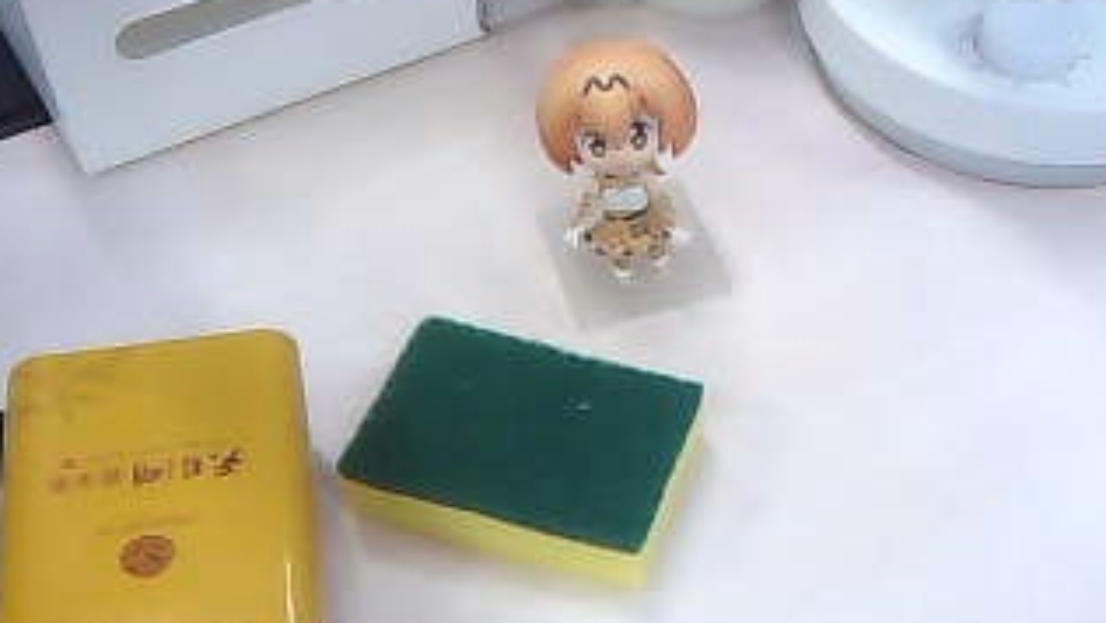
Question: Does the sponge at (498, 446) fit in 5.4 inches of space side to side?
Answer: Yes.

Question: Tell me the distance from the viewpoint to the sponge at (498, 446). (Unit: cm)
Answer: The distance from the camera to the sponge at (498, 446) is 51.9 centimeters.

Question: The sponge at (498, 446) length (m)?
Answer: Along its longest axis, the sponge at (498, 446) measures 0.105 meters.

